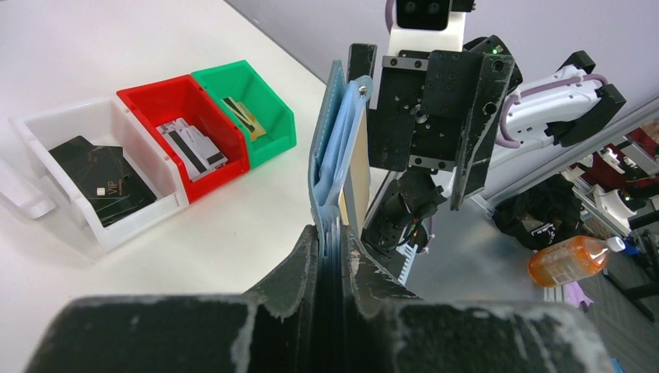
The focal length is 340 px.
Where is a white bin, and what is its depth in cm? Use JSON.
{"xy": [99, 120], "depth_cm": 46.8}
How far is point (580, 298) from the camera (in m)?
2.505
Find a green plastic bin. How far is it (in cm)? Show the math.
Position in the image: (231, 81)
Edges: (223, 65), (280, 153)
Size in the image = √((280 − 223)² + (153 − 65)²) = 105 px
Physical size ≈ 18.4 cm
Depth = focal length × physical size ÷ size in the image = 340 × 18.4 ÷ 105 = 59.6 cm
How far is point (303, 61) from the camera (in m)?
0.918
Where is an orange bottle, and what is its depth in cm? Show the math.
Position in the image: (573, 259)
Edges: (570, 238), (582, 278)
Size in the image = √((582 − 570)² + (278 − 238)²) = 42 px
Physical size ≈ 9.3 cm
Depth = focal length × physical size ÷ size in the image = 340 × 9.3 ÷ 42 = 75.3 cm
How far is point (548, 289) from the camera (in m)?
0.865
